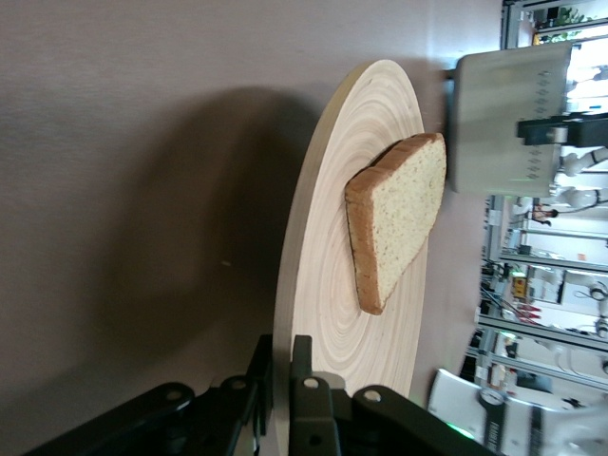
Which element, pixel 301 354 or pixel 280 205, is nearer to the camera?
pixel 301 354

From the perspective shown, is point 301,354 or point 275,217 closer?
point 301,354

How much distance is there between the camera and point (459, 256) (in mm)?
925

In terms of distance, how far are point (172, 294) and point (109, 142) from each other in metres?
0.080

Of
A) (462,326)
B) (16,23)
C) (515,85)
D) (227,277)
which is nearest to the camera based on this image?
(16,23)

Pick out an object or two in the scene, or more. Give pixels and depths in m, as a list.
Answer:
- plate (323,237): 0.214 m
- bread (400,219): 0.280 m

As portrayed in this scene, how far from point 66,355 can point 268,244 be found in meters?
0.134

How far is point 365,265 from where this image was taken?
26.7 cm

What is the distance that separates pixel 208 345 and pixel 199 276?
42 millimetres

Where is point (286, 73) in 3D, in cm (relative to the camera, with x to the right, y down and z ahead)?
(-1.4, -10.9, 25.3)

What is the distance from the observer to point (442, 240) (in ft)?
2.401

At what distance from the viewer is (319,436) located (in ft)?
0.286

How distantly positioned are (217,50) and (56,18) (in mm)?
81

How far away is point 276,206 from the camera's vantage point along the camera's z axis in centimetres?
25.8

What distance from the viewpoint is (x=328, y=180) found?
207mm

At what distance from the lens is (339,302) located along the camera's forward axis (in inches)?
10.10

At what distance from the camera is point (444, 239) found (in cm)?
75.0

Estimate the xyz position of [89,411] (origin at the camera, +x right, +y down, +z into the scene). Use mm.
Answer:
(-95, 79, 160)
